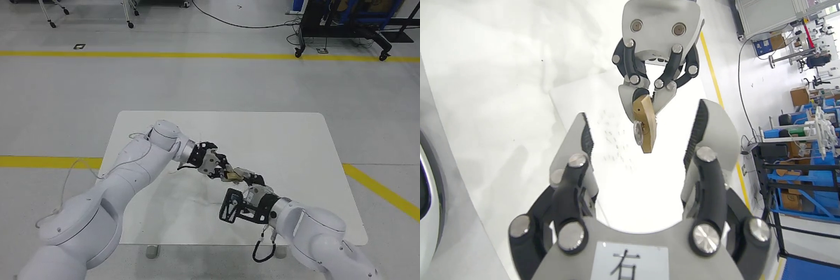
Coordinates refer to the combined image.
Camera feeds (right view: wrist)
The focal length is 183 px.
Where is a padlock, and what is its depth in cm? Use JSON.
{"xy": [645, 128], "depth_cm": 15.3}
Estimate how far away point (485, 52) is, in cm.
24.6
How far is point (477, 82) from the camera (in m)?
0.237
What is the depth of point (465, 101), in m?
0.226
